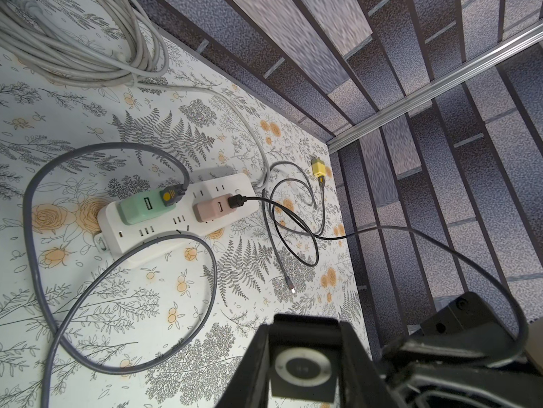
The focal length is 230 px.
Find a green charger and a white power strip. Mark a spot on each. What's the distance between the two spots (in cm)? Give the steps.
Green charger: at (142, 206), depth ≈ 23.8 cm
White power strip: at (122, 237), depth ≈ 25.5 cm
Difference in the image plane ≈ 4.8 cm
Depth difference = 25.5 - 23.8 = 1.7 cm
Straight-line distance = √(difference in the image plane² + depth difference²) = √(4.8² + 1.7²) = 5.1 cm
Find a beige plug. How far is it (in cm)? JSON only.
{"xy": [212, 208], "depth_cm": 30.8}
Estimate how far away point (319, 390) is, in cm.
8.9
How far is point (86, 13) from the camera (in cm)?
32.0
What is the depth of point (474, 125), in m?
0.650
